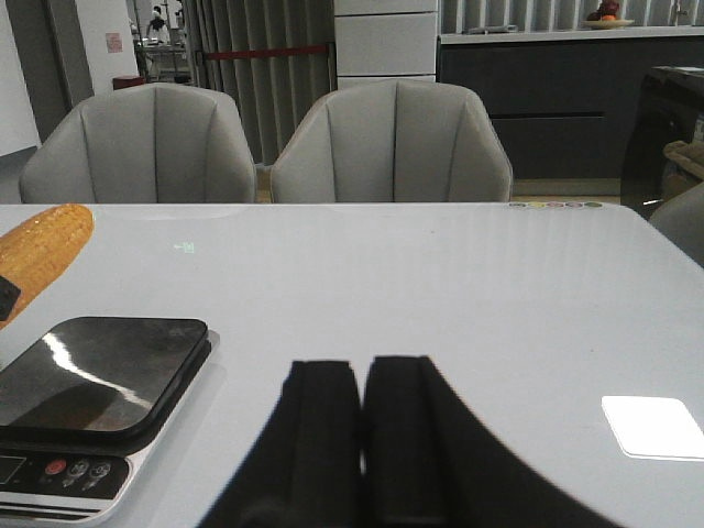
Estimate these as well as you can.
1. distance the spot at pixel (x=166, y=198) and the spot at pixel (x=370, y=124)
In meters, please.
~0.495m
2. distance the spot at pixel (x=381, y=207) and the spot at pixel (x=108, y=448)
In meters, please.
~0.602m
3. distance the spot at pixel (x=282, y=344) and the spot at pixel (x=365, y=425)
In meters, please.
~0.412m
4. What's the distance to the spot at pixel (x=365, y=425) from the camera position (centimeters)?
~9.9cm
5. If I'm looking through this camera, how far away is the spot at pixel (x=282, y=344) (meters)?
~0.502m
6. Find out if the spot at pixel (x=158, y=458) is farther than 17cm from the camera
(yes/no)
yes
